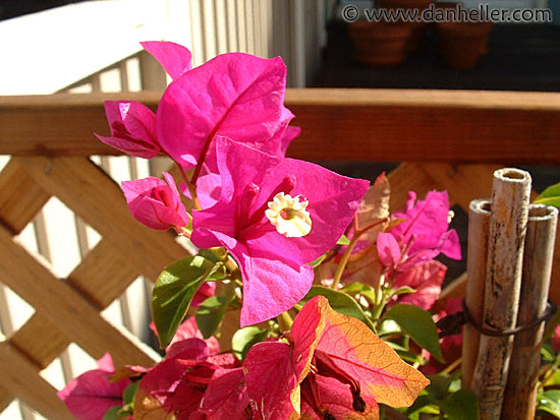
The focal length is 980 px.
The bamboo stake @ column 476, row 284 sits sixty-one centimetres from the camera.
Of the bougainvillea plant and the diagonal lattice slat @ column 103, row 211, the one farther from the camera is the diagonal lattice slat.
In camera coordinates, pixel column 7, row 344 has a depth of eighty-nine centimetres.
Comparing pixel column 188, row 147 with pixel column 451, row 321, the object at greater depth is pixel column 451, row 321.
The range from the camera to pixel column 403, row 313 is fifty-nine centimetres.
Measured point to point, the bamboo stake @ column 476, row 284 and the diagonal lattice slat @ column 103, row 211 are thirty-two centimetres apart.
